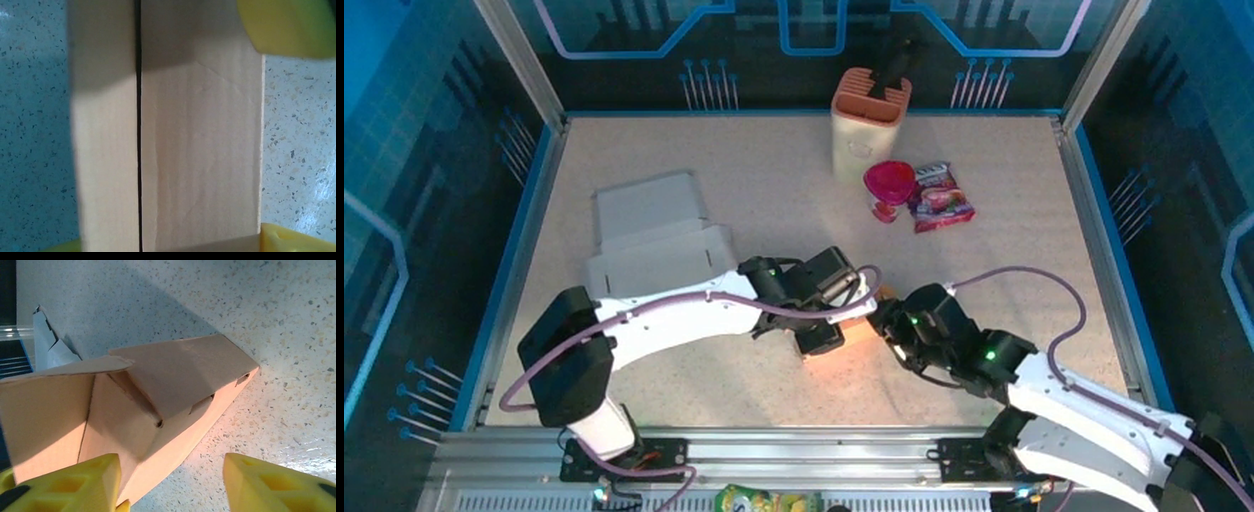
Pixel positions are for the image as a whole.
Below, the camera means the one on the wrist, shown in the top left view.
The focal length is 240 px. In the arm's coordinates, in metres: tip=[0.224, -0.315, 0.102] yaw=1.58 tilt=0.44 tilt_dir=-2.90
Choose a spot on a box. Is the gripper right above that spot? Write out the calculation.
Box: pixel (197, 155)
Going straight down, the gripper lands at: (200, 235)
Gap right in the picture ≈ 0.001 m
Gap up in the picture ≈ 0.033 m
Picture right, in the arm's axes = (cos(yaw), sin(yaw)) = (cos(1.58), sin(1.58)) = (-0.009, 1.000)
Picture up, in the arm's axes = (-sin(yaw), cos(yaw)) = (-1.000, -0.009)
Move = gap right × picture right + gap up × picture up = 0.001 × (-0.009, 1.000) + 0.033 × (-1.000, -0.009) = (-0.033, 0.001) m
Target = tip + move = (0.224, -0.315) + (-0.033, 0.001) = (0.191, -0.314) m
Length of the move = √((-0.033)² + 0.001²) = 0.033 m
Lined up (within 0.02 m)? 0.033 ≥ 0.02, so no
